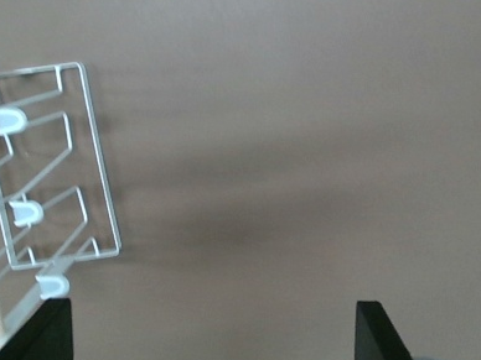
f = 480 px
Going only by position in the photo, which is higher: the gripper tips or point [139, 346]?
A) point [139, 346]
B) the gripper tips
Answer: B
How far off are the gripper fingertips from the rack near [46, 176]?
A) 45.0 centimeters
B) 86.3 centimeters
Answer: A
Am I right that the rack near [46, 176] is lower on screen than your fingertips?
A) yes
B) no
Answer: B
